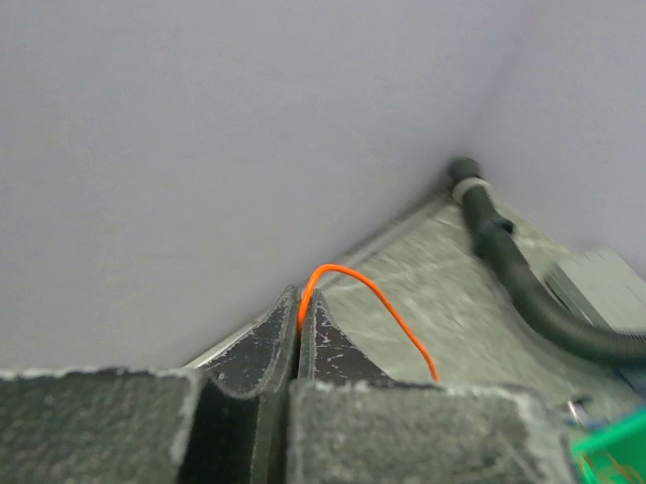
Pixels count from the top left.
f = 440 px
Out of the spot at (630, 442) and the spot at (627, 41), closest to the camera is the spot at (630, 442).
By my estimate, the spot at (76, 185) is 26.6 centimeters from the camera.
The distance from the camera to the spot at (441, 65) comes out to 50.6 centimeters.
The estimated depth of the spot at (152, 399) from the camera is 3.3 centimeters.
